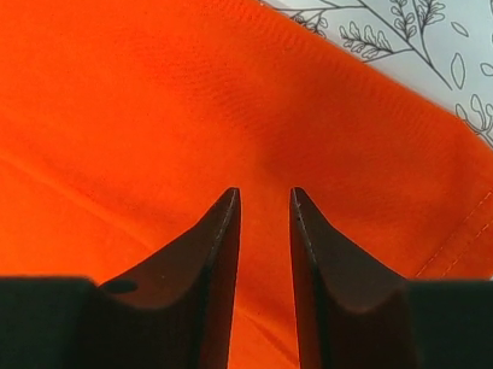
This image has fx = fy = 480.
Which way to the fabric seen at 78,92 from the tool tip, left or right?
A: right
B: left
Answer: B: left
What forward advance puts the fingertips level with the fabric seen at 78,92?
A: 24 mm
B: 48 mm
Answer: B: 48 mm
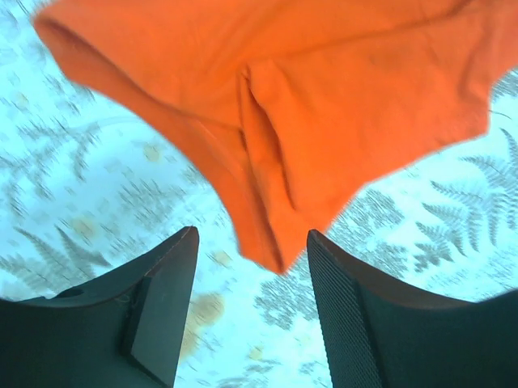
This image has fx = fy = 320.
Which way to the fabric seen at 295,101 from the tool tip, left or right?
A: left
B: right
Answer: B: right
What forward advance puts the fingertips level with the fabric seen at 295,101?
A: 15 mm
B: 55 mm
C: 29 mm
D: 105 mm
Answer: D: 105 mm
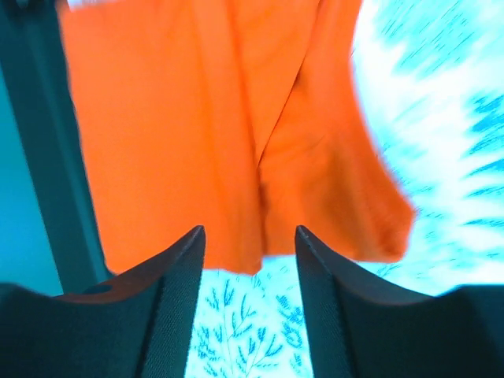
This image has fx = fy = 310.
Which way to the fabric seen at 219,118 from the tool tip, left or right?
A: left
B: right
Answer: A: left
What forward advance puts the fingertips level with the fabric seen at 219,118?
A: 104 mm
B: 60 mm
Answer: A: 104 mm
